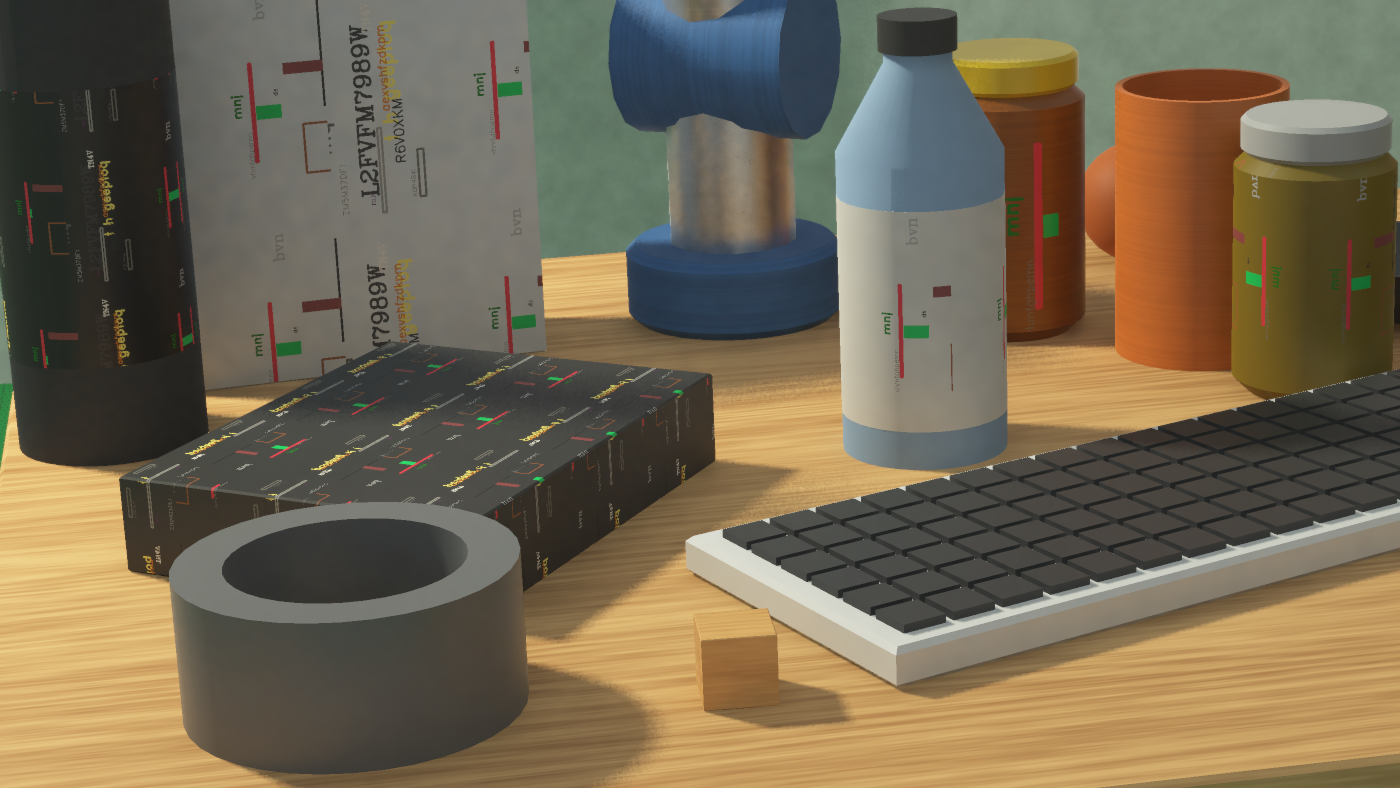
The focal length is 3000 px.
[request] I want to know how far the block at (736, 659) is from the mug at (1179, 211). No need to be exact.
[reply] I'd say 0.4 m.
[request] Quick one: depth of the jar at (1313, 246)? No need to be exact.
[reply] The jar at (1313, 246) sits about 1.2 m away.
[request] Estimate how far from the lens the mug at (1179, 211) is. No need to be exact.
[reply] Maybe 1.2 m.
[request] What's the z-distance of the bottle at (921, 259) from the camera? No need to be exact.
[reply] The bottle at (921, 259) sits about 1.1 m away.
